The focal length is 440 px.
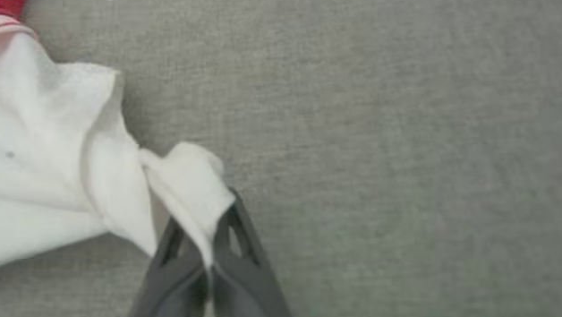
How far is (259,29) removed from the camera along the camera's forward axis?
173 mm

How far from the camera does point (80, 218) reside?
0.371 feet

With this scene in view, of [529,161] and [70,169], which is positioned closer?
[70,169]

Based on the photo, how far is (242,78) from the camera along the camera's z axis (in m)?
0.163

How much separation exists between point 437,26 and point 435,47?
10mm

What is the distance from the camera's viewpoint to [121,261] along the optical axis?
133 mm

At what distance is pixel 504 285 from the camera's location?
0.130 m

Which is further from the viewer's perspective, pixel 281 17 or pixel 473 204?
pixel 281 17

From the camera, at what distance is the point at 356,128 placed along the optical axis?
152mm

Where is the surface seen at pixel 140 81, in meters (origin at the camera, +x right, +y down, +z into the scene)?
(-0.054, -0.030, 0.163)

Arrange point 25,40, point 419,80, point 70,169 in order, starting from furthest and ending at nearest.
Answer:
1. point 419,80
2. point 25,40
3. point 70,169

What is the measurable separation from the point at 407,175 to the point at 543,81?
0.186 ft

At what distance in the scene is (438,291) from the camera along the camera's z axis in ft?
0.423

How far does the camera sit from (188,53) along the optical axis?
169 millimetres

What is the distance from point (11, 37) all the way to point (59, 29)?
46mm

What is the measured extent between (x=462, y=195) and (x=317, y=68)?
0.064 m

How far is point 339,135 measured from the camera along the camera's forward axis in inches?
5.94

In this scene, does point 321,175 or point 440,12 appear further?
point 440,12

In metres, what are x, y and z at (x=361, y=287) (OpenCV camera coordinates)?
(0.023, 0.037, 0.130)

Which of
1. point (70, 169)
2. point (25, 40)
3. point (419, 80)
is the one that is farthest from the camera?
point (419, 80)

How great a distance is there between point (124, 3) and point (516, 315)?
0.179 meters

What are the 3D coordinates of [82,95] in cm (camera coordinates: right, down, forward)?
(-6.0, -1.9, 12.6)

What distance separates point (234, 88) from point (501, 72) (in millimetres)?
89
